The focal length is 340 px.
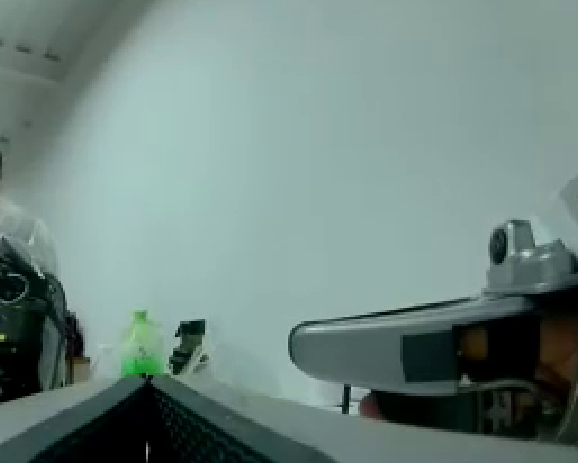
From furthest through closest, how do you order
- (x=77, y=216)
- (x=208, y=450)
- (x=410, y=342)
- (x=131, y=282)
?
1. (x=77, y=216)
2. (x=131, y=282)
3. (x=410, y=342)
4. (x=208, y=450)

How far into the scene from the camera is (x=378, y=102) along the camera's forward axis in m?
0.802

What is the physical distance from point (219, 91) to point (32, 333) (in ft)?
3.144

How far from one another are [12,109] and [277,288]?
10.677ft

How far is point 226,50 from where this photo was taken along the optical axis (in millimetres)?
1104

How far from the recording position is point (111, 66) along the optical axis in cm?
161.1

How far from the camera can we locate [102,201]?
1.547 meters

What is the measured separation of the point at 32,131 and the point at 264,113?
9.178ft

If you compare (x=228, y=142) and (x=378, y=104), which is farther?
(x=228, y=142)

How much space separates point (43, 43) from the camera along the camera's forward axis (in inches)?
72.88

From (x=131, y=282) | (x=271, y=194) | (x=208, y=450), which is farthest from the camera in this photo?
(x=131, y=282)

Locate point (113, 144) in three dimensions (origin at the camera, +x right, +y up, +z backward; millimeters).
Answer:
(-860, 449, -1526)

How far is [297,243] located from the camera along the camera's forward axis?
90.7 centimetres

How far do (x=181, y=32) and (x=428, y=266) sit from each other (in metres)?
1.259

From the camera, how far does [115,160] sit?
149.7cm

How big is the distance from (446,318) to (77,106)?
2397 mm

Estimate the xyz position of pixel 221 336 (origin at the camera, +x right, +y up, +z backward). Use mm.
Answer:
(-192, -324, -1027)

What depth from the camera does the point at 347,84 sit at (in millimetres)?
848

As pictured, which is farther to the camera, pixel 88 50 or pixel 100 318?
pixel 88 50

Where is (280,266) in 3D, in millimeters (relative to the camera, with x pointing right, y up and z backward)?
(-22, -92, -933)

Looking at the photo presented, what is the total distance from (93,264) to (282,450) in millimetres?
1800

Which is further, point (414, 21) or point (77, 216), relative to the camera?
point (77, 216)

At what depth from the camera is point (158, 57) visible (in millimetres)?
1344
